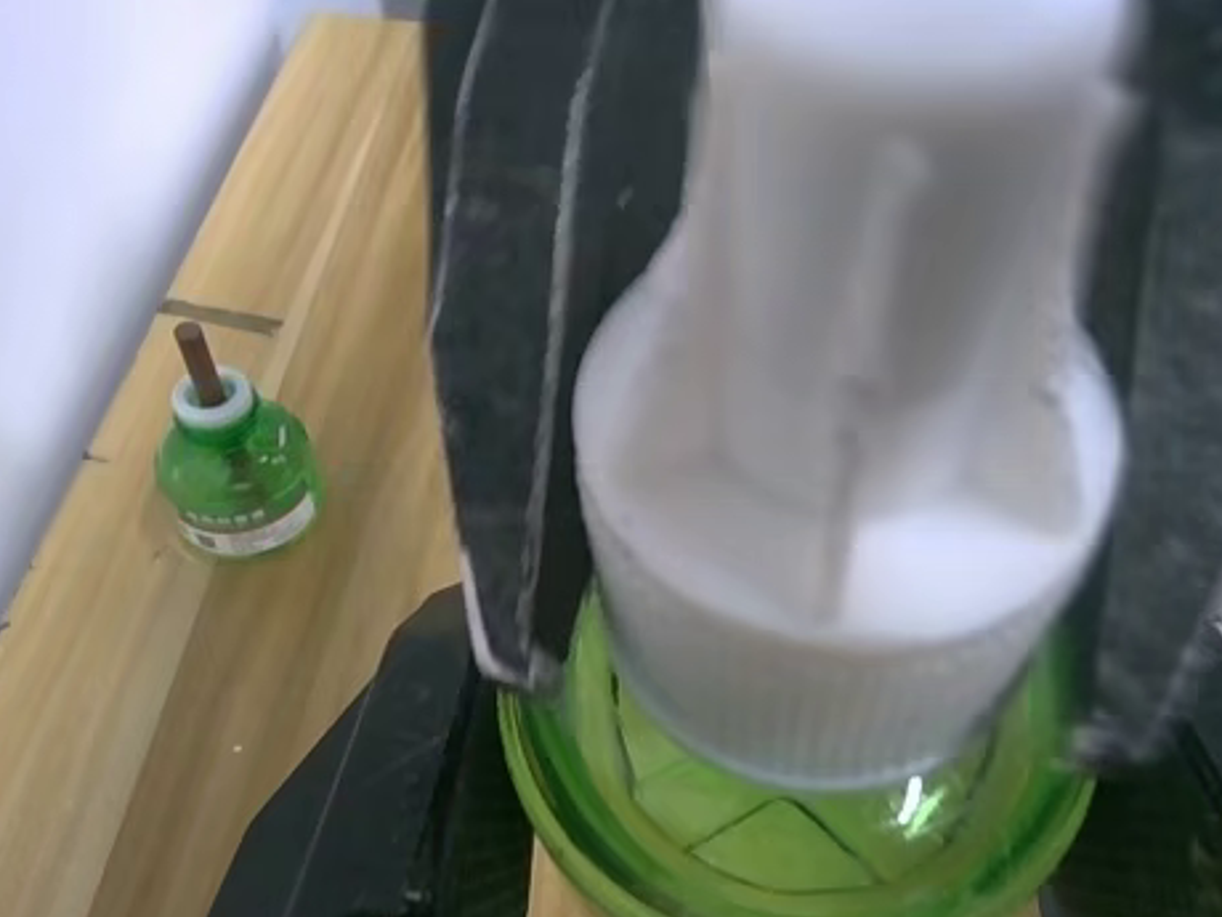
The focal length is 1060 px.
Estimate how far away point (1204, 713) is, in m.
0.066
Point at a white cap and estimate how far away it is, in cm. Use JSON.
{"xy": [920, 509], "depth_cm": 5.4}
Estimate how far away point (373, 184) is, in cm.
43.8
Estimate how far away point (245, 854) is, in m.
0.062
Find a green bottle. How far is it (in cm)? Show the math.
Pixel: (237, 469)
Endpoints: (158, 470), (288, 409)
Apparent span = √((288 − 158)² + (470 − 409)²) = 144 px
Actual span ≈ 4.0 cm
Distance from the camera = focal length × actual span / apparent span = 1060 × 4.0 / 144 = 29.4 cm
